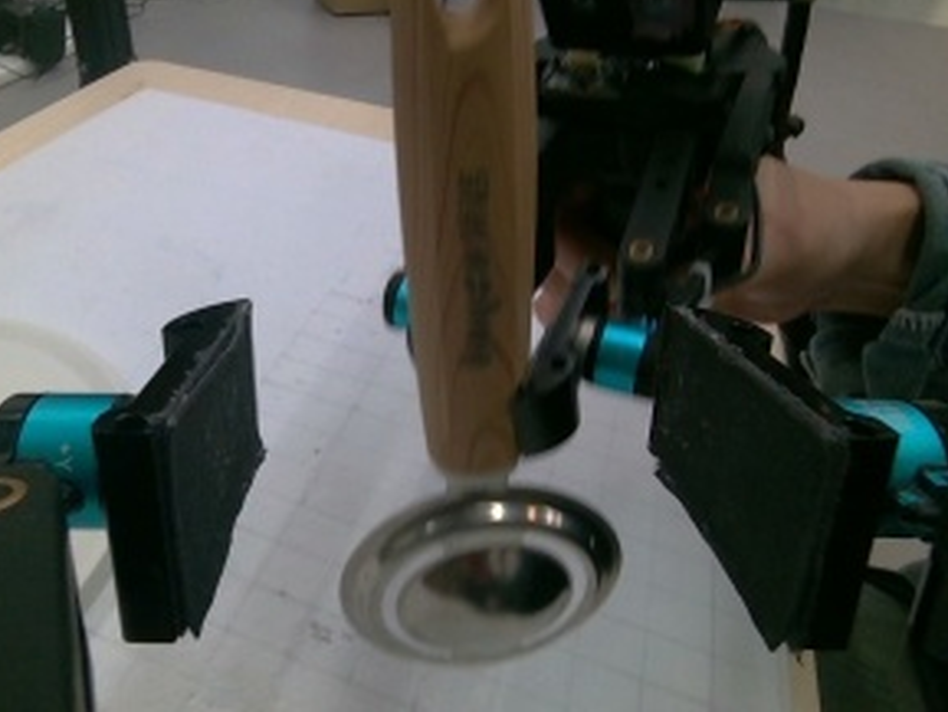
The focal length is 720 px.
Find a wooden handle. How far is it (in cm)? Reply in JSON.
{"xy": [460, 50], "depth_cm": 11.0}
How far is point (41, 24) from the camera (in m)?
2.08
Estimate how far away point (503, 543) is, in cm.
15.7
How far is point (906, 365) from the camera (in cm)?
26.7
